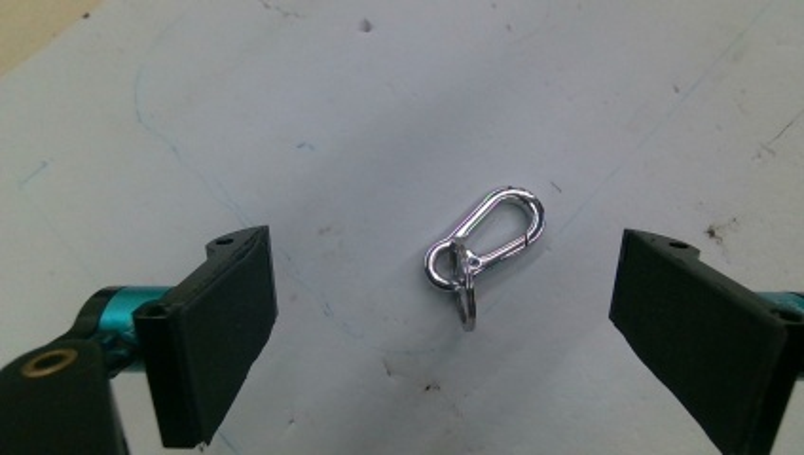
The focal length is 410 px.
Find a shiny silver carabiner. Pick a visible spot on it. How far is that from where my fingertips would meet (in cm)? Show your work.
Where the fingertips would meet: at (437, 254), depth ≈ 11.4 cm
Shiny silver carabiner: at (471, 262), depth ≈ 14.8 cm
Ahead = object depth − fingertip depth = 14.8 − 11.4 = 3.4 cm
Right of the fingertips ≈ 1.5 cm
Down from the fingertips ≈ 0.5 cm
Distance = √(ahead² + right² + down²) = √(3.4² + 1.5² + 0.5²) = 3.7 cm
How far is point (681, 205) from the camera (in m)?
0.15
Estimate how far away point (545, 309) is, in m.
0.14
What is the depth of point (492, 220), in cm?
15.2
